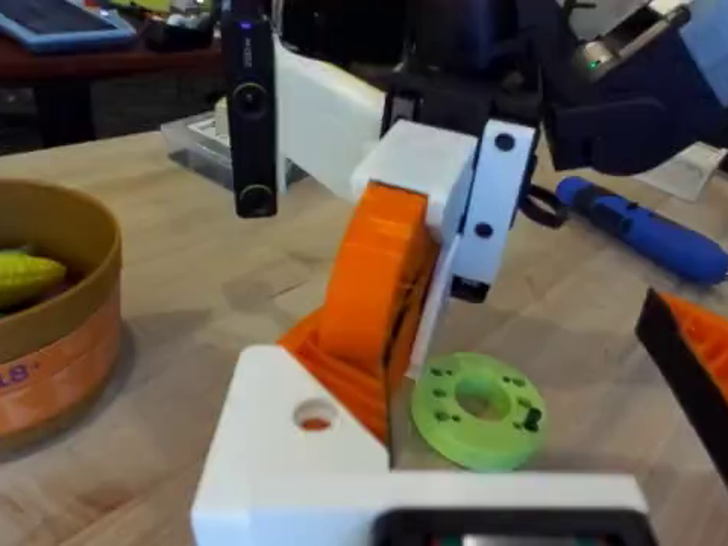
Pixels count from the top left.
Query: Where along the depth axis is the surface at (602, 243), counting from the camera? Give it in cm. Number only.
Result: 58.0
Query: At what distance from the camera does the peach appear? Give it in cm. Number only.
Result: Not in this picture.
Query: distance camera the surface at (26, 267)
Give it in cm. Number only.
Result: 31.2
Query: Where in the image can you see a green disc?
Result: (475, 408)
